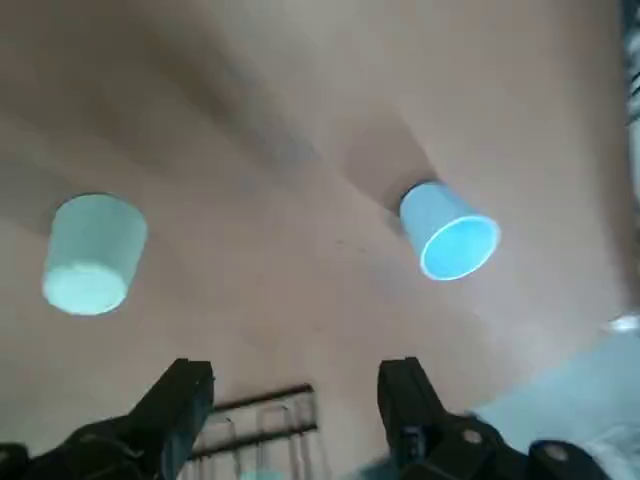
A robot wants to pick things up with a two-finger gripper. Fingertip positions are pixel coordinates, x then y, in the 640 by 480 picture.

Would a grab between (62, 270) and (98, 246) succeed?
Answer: No

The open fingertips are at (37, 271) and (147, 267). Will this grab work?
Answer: Yes

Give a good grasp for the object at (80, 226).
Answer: [[32, 249], [147, 277]]

